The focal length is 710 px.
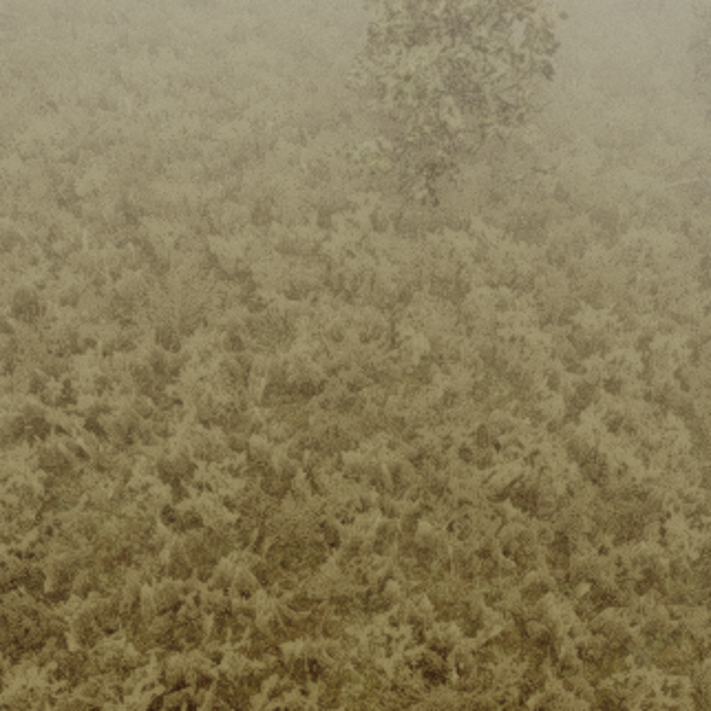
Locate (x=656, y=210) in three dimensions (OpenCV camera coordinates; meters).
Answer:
(4.44, -2.13, 9.64)

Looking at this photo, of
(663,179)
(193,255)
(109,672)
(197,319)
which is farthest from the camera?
(663,179)

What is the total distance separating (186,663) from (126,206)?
5.76 meters

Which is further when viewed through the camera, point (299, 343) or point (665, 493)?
point (299, 343)

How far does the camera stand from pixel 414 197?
9.21 meters

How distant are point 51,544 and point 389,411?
3.03 metres

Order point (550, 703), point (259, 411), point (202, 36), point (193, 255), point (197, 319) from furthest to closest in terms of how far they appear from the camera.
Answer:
1. point (202, 36)
2. point (193, 255)
3. point (197, 319)
4. point (259, 411)
5. point (550, 703)

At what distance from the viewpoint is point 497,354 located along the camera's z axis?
308 inches

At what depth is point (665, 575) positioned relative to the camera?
252 inches

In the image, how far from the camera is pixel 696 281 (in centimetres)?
868

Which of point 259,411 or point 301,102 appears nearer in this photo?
point 259,411

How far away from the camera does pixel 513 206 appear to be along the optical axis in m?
9.57

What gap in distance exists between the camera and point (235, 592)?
614 centimetres

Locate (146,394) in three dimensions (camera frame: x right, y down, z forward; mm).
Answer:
(-1986, 350, 7642)

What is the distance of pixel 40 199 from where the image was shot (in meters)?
9.55

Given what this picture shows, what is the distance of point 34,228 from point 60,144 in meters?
1.51

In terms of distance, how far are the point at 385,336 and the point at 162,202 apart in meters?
3.26

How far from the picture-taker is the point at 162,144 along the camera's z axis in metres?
9.98

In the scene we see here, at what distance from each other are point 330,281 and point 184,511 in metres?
3.34

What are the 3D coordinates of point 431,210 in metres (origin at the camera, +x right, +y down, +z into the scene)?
(1.10, -2.03, 9.71)

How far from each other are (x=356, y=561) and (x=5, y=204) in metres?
5.94

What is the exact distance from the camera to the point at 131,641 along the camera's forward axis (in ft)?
20.0
